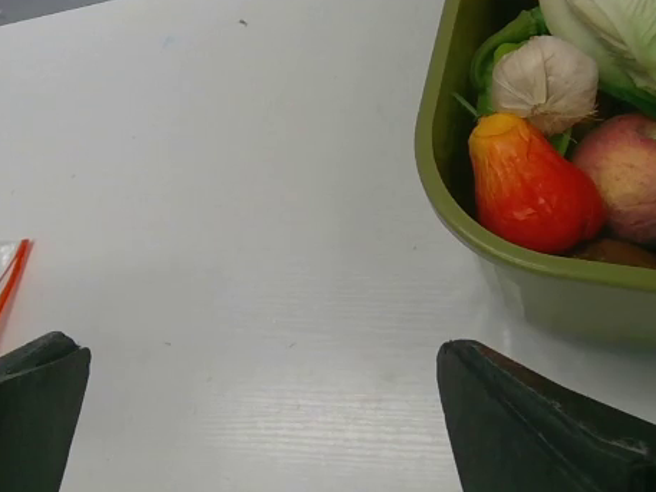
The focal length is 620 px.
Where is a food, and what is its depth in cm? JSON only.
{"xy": [539, 197], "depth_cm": 28.4}
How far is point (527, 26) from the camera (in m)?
0.342
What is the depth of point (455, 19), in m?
0.316
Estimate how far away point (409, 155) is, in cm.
49.3
